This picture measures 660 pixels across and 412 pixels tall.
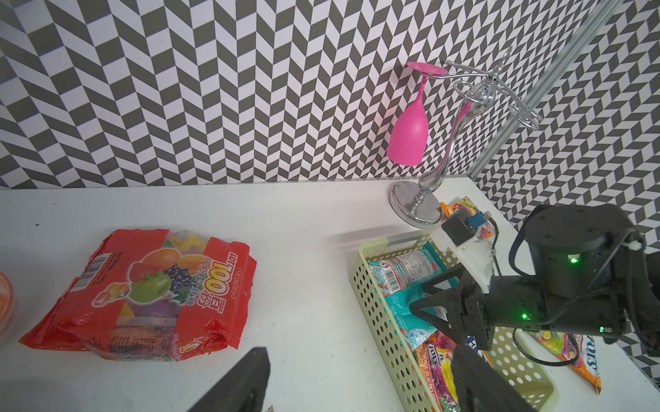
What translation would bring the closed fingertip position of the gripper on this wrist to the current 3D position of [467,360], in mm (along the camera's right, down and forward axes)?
(40, -6, -17)

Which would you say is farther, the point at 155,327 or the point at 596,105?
the point at 596,105

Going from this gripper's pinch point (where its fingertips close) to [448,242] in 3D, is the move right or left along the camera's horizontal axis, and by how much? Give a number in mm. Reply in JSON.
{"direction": "right", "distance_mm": 120}

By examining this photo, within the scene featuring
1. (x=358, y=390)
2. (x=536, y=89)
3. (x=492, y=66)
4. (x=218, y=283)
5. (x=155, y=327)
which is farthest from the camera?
(x=536, y=89)

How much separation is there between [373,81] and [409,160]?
0.560 ft

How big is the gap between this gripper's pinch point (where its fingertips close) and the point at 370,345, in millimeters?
304

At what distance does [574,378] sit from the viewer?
1.491ft

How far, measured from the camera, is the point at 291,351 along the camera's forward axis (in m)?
0.326

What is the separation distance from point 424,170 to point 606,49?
0.505 metres

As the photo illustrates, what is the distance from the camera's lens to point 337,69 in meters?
0.411

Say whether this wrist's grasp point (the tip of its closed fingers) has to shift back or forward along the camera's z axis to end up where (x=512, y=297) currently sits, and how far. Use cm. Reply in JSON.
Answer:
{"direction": "forward", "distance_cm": 16.0}

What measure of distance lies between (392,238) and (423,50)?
1.152 feet

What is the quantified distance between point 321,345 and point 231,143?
1.201 ft

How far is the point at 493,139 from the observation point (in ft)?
2.573

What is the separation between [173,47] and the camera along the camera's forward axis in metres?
0.309

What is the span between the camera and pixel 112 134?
13.87 inches

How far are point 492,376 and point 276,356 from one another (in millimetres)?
314

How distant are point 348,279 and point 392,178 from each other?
38.0cm

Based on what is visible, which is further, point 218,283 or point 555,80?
point 555,80

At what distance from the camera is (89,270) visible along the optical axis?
27.5cm

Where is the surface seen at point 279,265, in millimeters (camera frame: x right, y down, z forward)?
(-117, 78, 402)

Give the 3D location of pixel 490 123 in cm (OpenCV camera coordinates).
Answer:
(44.1, -27.6, 71.2)

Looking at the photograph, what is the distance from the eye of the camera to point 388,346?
0.334m

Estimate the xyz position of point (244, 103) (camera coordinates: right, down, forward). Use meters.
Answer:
(-0.174, -0.183, 0.392)

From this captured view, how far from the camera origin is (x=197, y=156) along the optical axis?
1.392 feet

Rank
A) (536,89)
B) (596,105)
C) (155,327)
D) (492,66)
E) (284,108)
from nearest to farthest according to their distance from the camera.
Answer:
1. (155,327)
2. (284,108)
3. (492,66)
4. (596,105)
5. (536,89)
